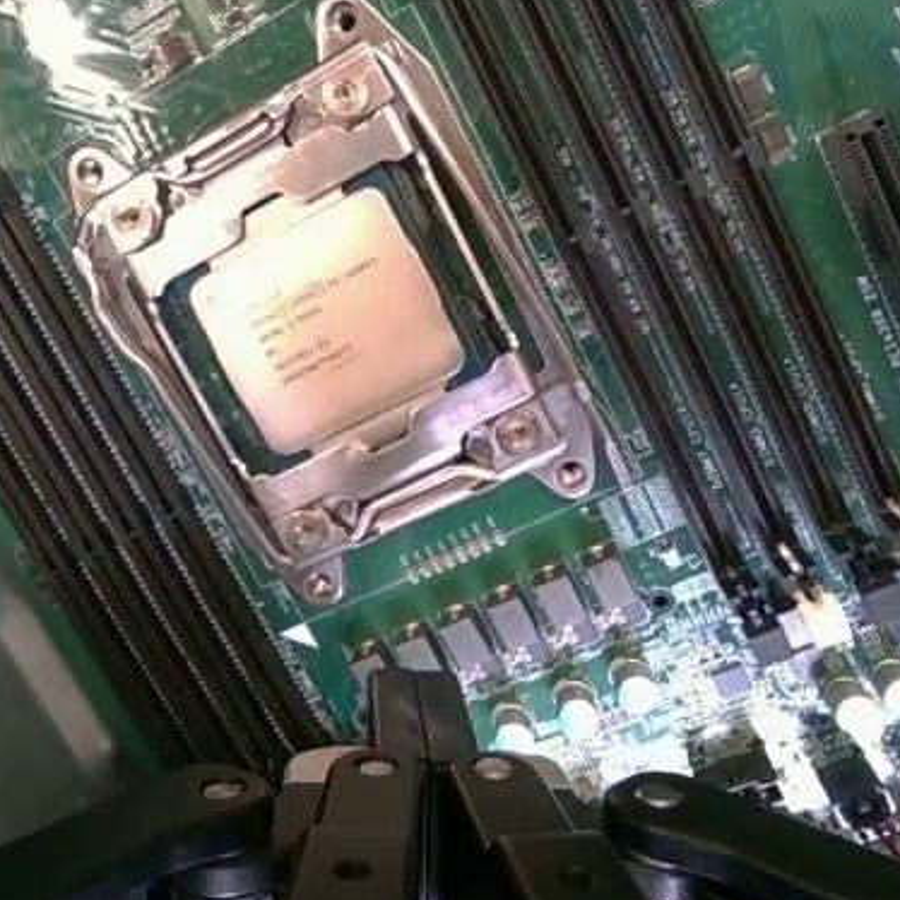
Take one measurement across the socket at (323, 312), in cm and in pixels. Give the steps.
Physical span: about 7.6 cm
Edges: (157, 396), (508, 220)
Apparent span = sqrt((508 - 157)^2 + (396 - 220)^2) = 393 px
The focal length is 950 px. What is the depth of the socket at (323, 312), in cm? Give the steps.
Depth = focal length * physical span / apparent span = 950 * 7.6 / 393 = 18.4 cm
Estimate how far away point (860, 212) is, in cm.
16.3
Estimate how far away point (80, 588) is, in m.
0.206
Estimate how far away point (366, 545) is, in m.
0.196
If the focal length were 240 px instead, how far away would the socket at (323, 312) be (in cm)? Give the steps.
Depth = focal length * physical span / apparent span = 240 * 7.6 / 393 = 4.6 cm
